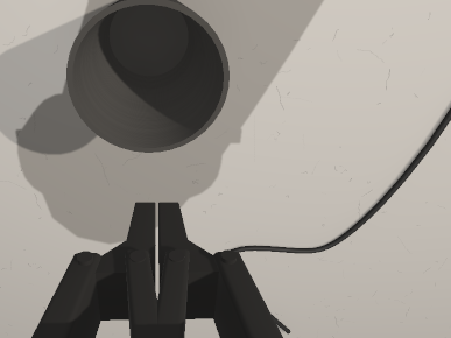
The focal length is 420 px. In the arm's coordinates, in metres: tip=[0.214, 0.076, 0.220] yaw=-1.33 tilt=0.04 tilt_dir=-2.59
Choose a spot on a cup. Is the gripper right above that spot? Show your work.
Cup: at (148, 74)
Where the gripper would land: (153, 63)
Error right in the picture ≈ -0.003 m
Error up in the picture ≈ -0.009 m
Picture right, in the arm's axes = (cos(yaw), sin(yaw)) = (cos(-1.33), sin(-1.33)) = (0.238, -0.971)
Picture up, in the arm's axes = (-sin(yaw), cos(yaw)) = (0.971, 0.238)
Move = error right × picture right + error up × picture up = -0.003 × (0.238, -0.971) + (-0.009) × (0.971, 0.238) = (-0.009, 0.001) m
Target = tip + move = (0.214, 0.076) + (-0.009, 0.001) = (0.205, 0.077) m
Distance to move = √((-0.009)² + 0.001²) = 0.009 m
Lined up (within 0.02 m)? 0.009 < 0.02, so yes
